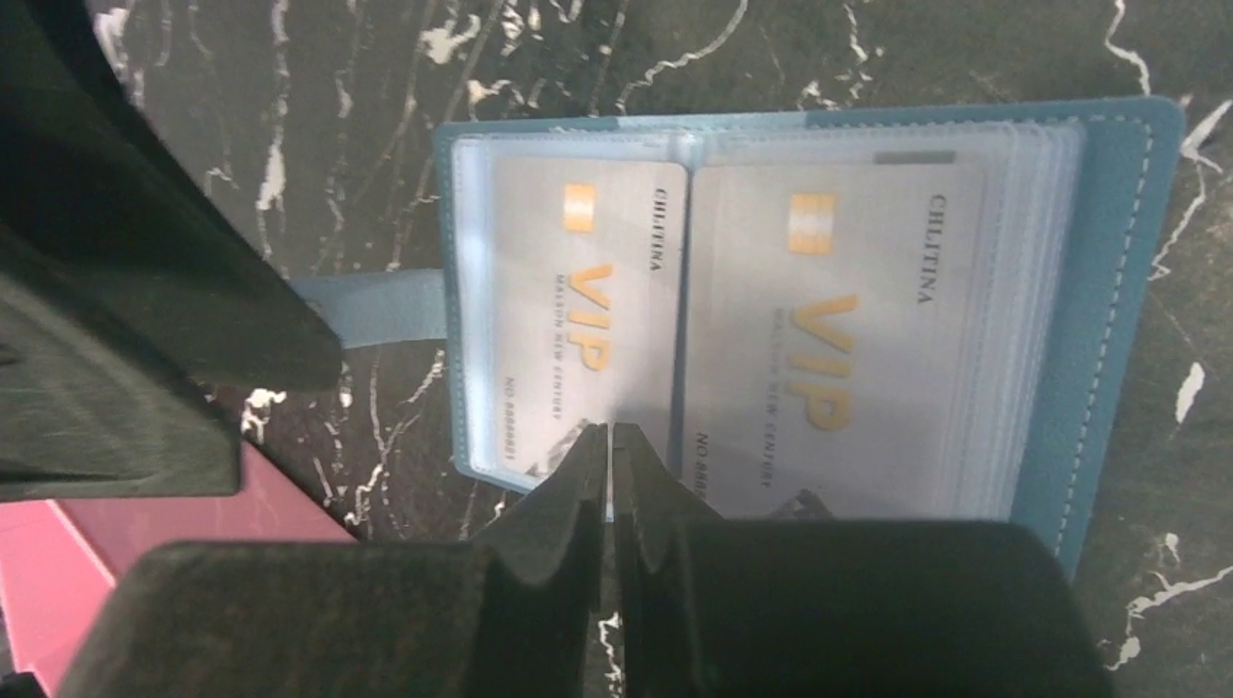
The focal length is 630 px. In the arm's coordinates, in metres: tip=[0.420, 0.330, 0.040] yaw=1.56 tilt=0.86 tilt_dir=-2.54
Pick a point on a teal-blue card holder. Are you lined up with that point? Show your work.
Teal-blue card holder: at (1120, 291)
Spot straight below the gripper: (606, 419)
Gap right in the picture ≈ 0.098 m
Gap up in the picture ≈ 0.037 m
Picture right, in the arm's axes = (cos(yaw), sin(yaw)) = (cos(1.56), sin(1.56)) = (0.011, 1.000)
Picture up, in the arm's axes = (-sin(yaw), cos(yaw)) = (-1.000, 0.011)
Move = gap right × picture right + gap up × picture up = 0.098 × (0.011, 1.000) + 0.037 × (-1.000, 0.011) = (-0.036, 0.098) m
Goal = tip + move = (0.420, 0.330) + (-0.036, 0.098) = (0.384, 0.428) m
Length of the move = √((-0.036)² + 0.098²) = 0.104 m
Lined up (within 0.02 m)? 0.104 ≥ 0.02, so no
